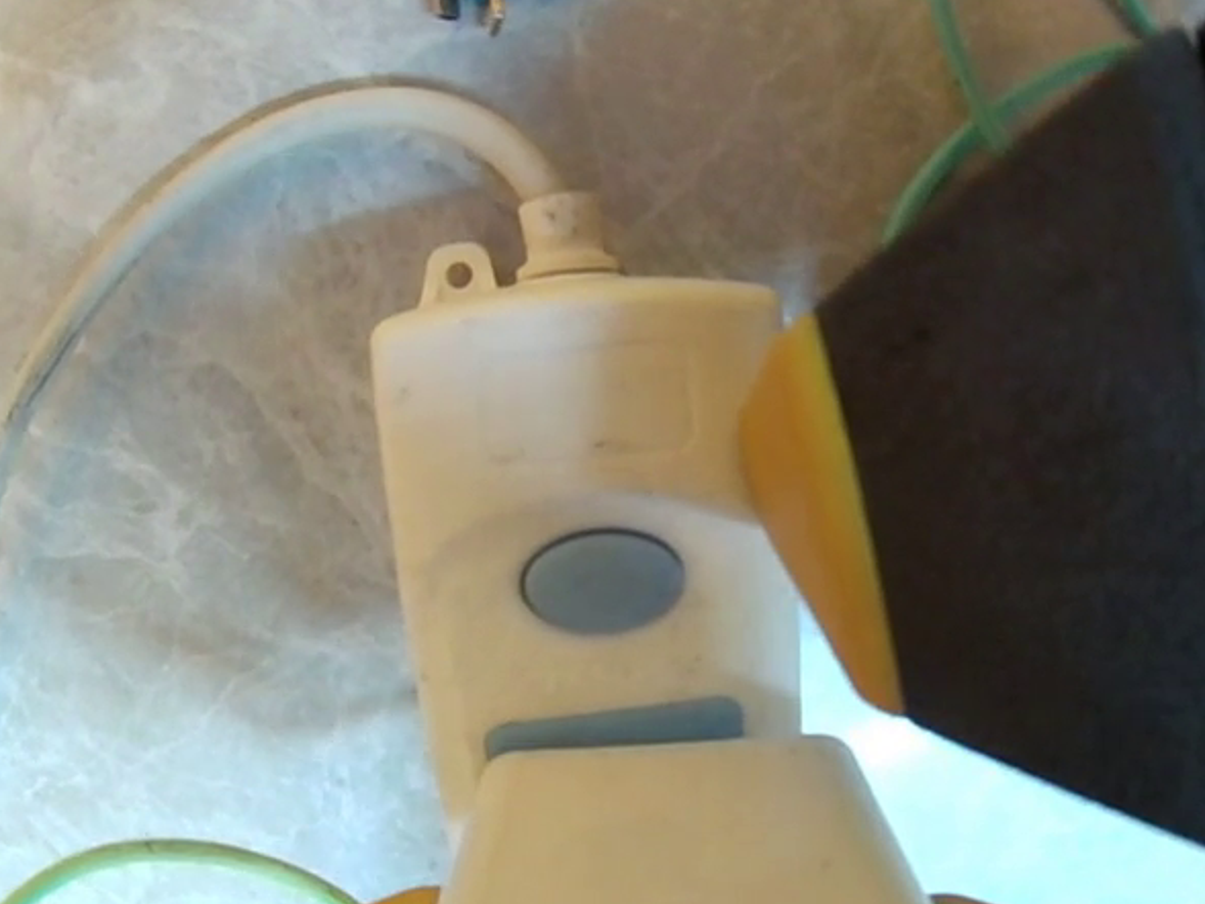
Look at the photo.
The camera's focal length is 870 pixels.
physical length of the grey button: 0.019 meters
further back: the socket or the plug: the socket
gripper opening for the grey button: 0.013 meters
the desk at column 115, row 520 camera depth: 0.126 meters
